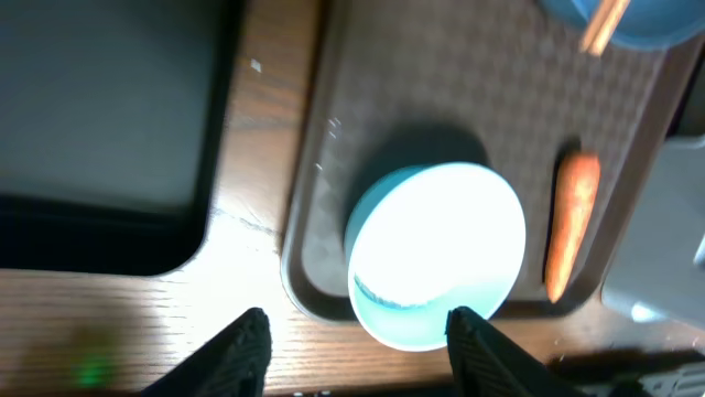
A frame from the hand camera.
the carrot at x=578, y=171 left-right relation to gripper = right
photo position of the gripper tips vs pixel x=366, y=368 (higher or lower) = higher
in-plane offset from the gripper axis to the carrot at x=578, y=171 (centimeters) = 16.7 right; 2.6 down
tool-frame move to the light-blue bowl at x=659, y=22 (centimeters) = 19.9 right; 7.4 up; 18.9 forward
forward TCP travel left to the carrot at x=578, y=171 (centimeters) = 17.7
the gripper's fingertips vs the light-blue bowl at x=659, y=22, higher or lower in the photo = lower
